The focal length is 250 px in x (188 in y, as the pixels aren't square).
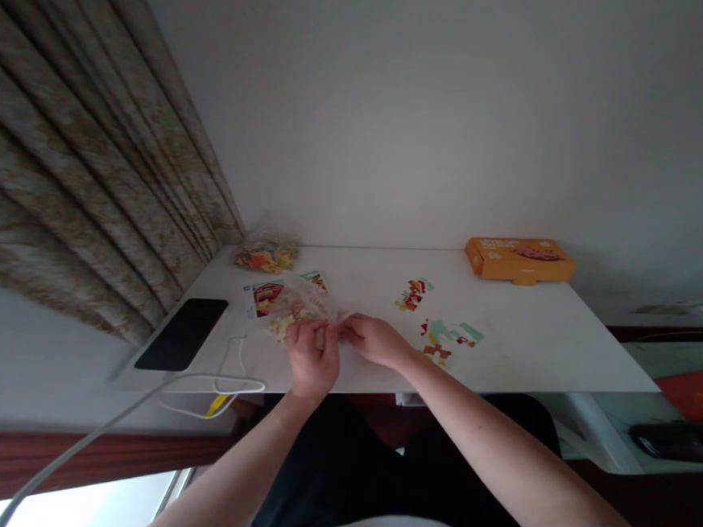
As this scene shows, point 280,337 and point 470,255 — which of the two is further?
point 470,255

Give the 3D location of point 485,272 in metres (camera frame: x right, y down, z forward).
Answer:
(0.327, 0.029, 0.583)

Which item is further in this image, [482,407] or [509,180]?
[509,180]

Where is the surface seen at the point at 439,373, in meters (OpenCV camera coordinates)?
(0.122, 0.202, 0.338)

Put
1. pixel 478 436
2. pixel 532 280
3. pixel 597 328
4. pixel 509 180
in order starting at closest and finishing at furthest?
pixel 478 436
pixel 597 328
pixel 532 280
pixel 509 180

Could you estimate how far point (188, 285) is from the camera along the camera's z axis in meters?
0.602

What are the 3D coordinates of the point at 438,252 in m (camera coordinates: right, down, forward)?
(0.243, -0.043, 0.679)

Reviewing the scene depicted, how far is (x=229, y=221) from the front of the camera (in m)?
0.645

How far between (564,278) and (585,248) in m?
0.308

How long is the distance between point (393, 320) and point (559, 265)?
1.491 ft

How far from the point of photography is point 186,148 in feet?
1.534

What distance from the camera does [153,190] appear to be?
1.523 feet

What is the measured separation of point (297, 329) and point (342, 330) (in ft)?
0.289

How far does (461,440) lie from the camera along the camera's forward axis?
0.291 meters

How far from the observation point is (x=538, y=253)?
59.4 centimetres

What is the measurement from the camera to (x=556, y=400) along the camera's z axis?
0.654m

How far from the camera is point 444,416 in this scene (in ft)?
1.007

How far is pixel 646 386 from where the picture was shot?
382 millimetres

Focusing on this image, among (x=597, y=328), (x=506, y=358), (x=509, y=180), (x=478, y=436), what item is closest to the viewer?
(x=478, y=436)

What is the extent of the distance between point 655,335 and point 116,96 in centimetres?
205.3

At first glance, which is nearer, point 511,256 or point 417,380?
point 417,380

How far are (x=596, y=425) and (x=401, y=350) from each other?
26.61 inches

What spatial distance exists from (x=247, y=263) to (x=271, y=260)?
2.76 inches
